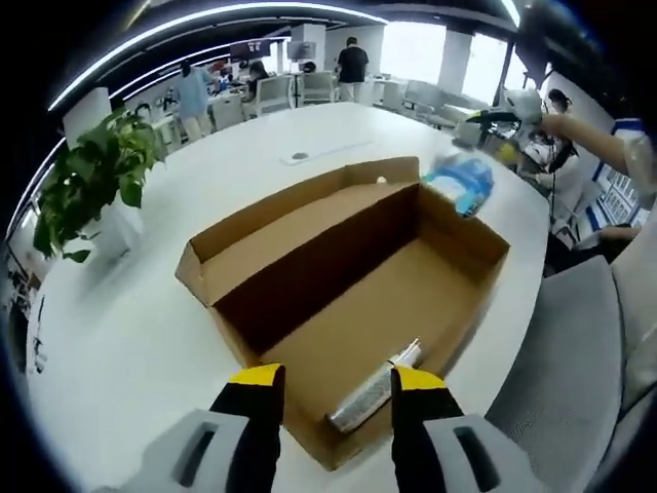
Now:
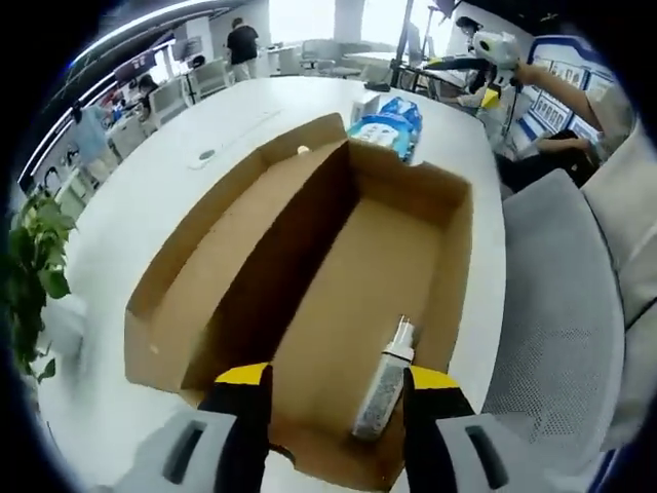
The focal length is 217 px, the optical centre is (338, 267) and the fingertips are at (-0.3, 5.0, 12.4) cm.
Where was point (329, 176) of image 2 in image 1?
[392, 207]
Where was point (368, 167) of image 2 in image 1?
[428, 212]
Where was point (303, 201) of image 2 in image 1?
[363, 222]
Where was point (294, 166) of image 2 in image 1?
[369, 191]
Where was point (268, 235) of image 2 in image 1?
[325, 236]
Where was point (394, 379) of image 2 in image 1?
[387, 384]
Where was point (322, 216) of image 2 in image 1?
[377, 239]
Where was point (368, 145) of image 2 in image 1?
[434, 192]
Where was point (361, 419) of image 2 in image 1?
[343, 409]
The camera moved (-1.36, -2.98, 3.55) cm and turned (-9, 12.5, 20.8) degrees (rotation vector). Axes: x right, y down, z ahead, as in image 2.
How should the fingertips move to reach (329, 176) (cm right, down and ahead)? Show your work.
In image 1: (392, 207)
Lens distortion: too large to triangulate
Depth ≈ 21.4 cm
Right of the camera ≈ -1.0 cm
Down from the camera ≈ -9.7 cm
From the fingertips = (right, down, depth) - fingertips = (-1.0, -9.7, 21.4) - (-0.3, 5.0, 12.4) = (-0.7, -14.7, 9.0) cm
If I closed now, would that point be between the fingertips? no
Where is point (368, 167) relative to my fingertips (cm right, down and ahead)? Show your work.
In image 1: (428, 212)
Lens distortion: too large to triangulate
Depth ≈ 24.0 cm
Right of the camera ≈ 3.5 cm
Down from the camera ≈ -12.1 cm
From the fingertips = (right, down, depth) - fingertips = (3.5, -12.1, 24.0) - (-0.3, 5.0, 12.4) = (3.8, -17.1, 11.6) cm
If I closed now, would that point be between the fingertips? no
